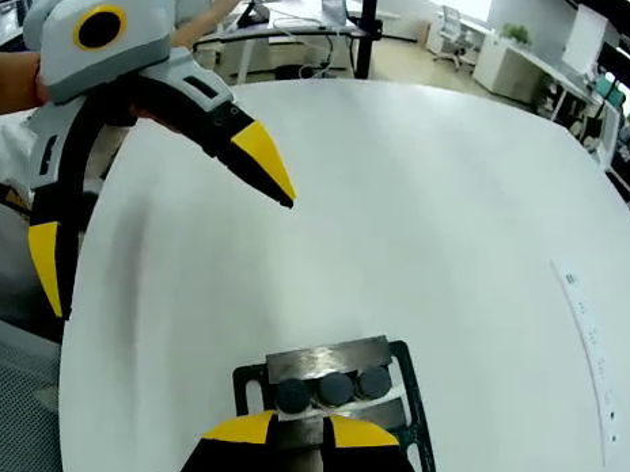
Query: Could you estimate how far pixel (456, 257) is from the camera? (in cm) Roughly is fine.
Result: 27 cm
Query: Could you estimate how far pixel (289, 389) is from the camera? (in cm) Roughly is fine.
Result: 14 cm
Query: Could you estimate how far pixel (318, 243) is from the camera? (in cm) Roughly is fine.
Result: 27 cm
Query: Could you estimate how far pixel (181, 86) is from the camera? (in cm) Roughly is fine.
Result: 14 cm
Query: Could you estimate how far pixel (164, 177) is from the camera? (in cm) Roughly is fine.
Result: 33 cm
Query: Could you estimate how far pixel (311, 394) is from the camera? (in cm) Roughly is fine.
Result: 15 cm
